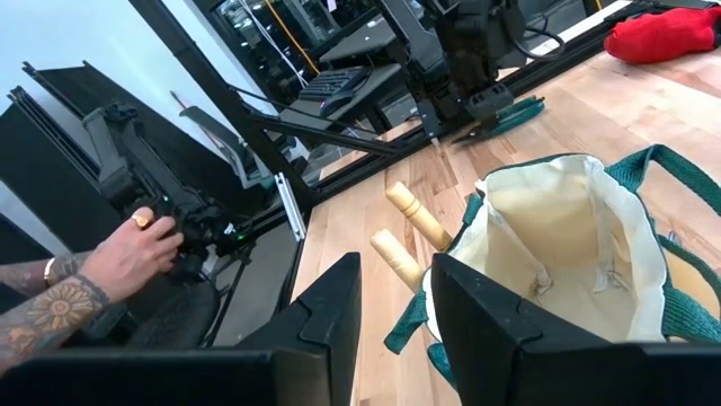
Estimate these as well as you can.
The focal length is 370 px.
(1) Of the two, the spot at column 78, row 50 and the spot at column 352, row 72, which is closest to the camera?
Solution: The spot at column 352, row 72 is nearer the lens.
(2) What's the camera depth reading for the spot at column 662, row 218? (in meters)
Solution: 0.352 metres, roughly.
(3) Between the spot at column 438, row 169 and the spot at column 508, row 328, what's the distance? (in meters)
Solution: 0.606 metres
(4) If you measured straight from the spot at column 571, row 49 to the spot at column 78, row 50 with a ruler, what would you get? (in meters)
Solution: Estimated: 3.504 metres.
(5) Pick the nearer of the spot at column 86, row 228 and the spot at column 508, row 328.
Solution: The spot at column 508, row 328 sits closer.
(6) distance from camera to the spot at column 438, row 169? (in meters)
Solution: It's about 0.653 metres away.
